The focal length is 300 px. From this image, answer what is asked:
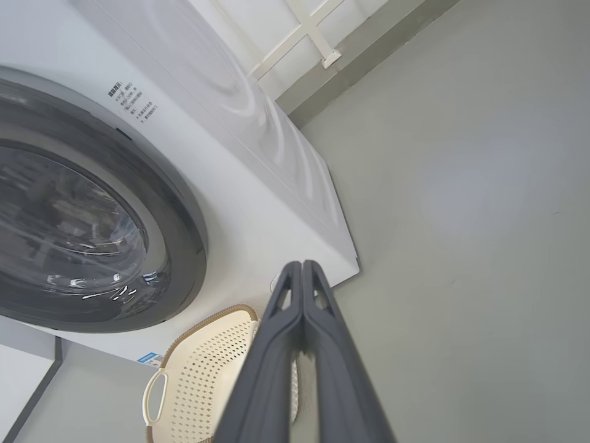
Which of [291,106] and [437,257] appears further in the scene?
[291,106]

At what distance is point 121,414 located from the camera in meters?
0.86

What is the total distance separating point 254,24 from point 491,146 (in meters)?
0.86

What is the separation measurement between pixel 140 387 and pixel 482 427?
0.91 metres

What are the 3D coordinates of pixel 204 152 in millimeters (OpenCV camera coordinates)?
(-112, -86, 371)

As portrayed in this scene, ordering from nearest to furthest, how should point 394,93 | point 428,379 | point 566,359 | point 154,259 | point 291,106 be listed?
point 566,359 < point 428,379 < point 154,259 < point 394,93 < point 291,106

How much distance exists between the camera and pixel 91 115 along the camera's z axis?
1.023ft

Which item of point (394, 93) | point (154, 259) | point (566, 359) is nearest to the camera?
point (566, 359)

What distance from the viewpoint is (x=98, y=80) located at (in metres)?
0.31

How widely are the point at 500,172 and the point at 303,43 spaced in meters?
0.84

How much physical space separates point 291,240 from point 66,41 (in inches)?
14.33

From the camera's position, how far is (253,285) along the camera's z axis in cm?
55.1

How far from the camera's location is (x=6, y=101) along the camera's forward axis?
0.27 meters

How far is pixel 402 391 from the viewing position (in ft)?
1.32

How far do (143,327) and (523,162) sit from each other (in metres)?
0.72

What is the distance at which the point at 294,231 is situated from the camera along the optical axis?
18.36 inches

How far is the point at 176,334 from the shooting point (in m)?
0.64

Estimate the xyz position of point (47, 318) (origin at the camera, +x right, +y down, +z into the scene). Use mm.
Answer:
(-447, 175, 521)

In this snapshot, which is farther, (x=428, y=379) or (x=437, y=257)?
(x=437, y=257)

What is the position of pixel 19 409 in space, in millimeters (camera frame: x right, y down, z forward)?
(-1313, 896, 1336)

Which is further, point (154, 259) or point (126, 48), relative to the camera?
point (154, 259)

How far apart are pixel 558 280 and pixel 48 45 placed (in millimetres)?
628

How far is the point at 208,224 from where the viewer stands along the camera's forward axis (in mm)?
448
